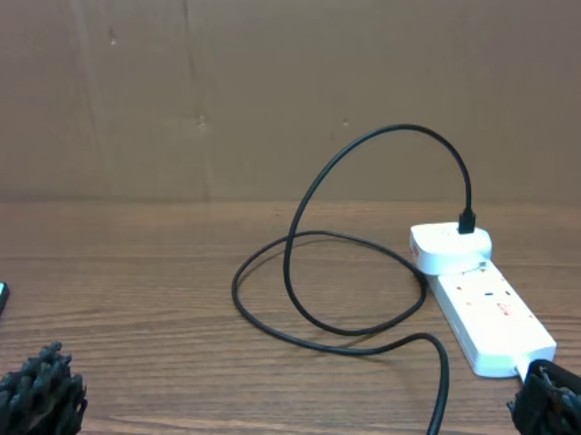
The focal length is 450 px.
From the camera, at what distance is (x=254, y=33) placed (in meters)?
0.547

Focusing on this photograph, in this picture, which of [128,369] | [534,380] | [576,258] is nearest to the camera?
[534,380]

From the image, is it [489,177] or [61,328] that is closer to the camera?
[61,328]

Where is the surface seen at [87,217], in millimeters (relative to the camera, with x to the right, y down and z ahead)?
(-274, 0, 611)

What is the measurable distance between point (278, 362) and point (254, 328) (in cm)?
4.8

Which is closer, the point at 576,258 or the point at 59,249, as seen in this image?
the point at 576,258

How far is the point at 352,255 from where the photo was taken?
0.490 meters

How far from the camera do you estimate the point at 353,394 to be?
0.318m

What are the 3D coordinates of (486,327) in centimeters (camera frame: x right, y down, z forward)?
(15.2, 8.5, 33.8)

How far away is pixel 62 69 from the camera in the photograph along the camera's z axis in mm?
592

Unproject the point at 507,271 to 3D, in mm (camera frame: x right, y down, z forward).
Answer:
(224, 55, 451)

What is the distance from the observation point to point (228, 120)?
599 mm

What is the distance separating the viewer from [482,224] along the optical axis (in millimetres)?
544

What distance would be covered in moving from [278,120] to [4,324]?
0.378 m

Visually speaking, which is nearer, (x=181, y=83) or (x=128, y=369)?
(x=128, y=369)

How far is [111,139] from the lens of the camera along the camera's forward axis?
0.628m

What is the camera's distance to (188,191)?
0.650 meters

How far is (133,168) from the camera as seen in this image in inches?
25.36

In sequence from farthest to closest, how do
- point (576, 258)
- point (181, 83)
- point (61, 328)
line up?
point (181, 83)
point (576, 258)
point (61, 328)

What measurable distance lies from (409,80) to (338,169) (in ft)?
0.483

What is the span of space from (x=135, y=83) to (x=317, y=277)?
35.7 cm

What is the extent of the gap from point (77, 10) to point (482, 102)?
517 millimetres

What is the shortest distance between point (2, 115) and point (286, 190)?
16.06 inches
